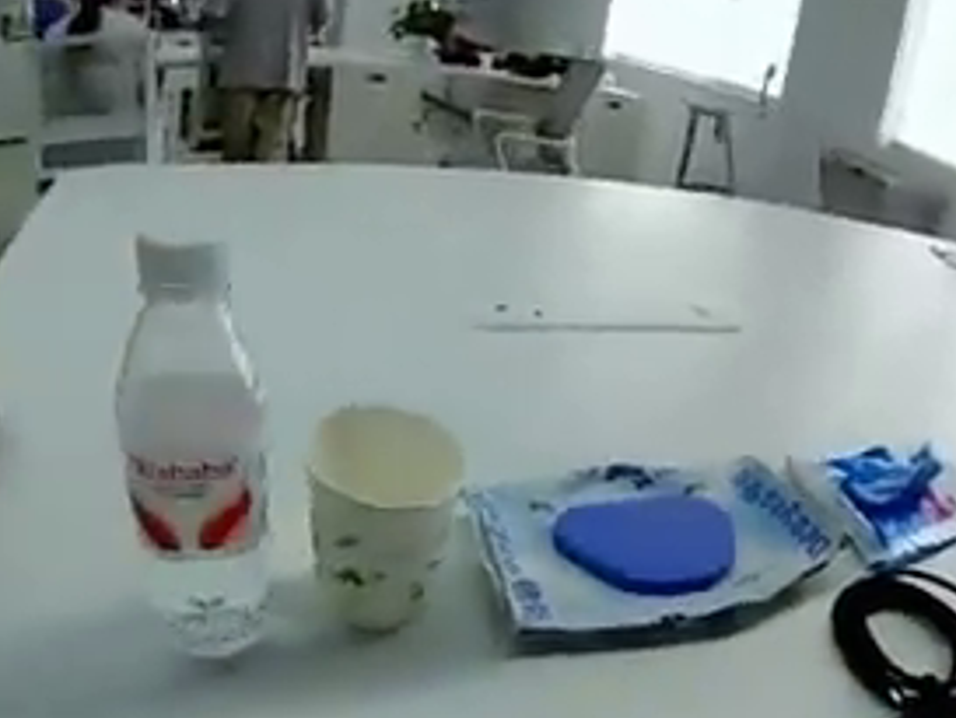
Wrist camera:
<question>Is it false that the blue wipes packet at [877, 495] sits left of the photo's centre?
(A) yes
(B) no</question>
<answer>A</answer>
<question>Once the picture is given a quarter turn to the left, is the paper cup positioned higher or lower than the blue wipes packet at [877, 495]?
(A) lower
(B) higher</question>
<answer>A</answer>
<question>If this were one lens of a stereo pair, which would show the larger disparity between left and right images: the blue wipes packet at [877, 495] or the paper cup?
(A) the paper cup
(B) the blue wipes packet</question>
<answer>A</answer>
